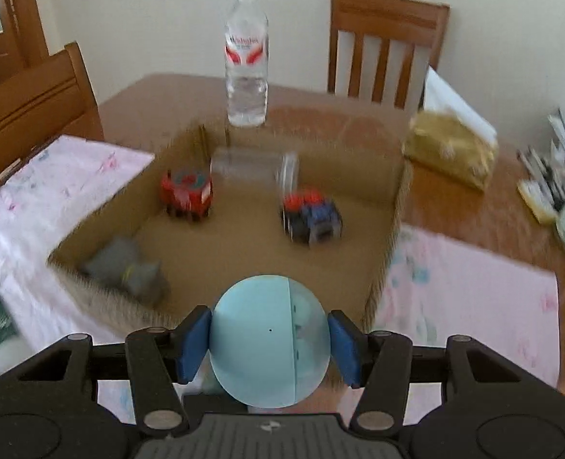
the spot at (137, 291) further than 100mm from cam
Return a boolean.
True
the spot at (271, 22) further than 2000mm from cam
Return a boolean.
False
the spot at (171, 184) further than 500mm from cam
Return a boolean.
False
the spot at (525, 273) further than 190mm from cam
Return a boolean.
True
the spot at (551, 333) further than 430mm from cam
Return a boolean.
False
